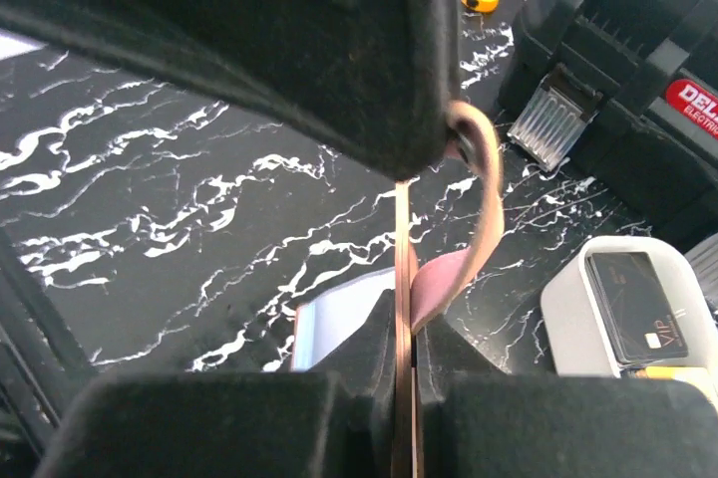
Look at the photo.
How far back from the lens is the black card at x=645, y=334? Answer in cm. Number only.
32.2
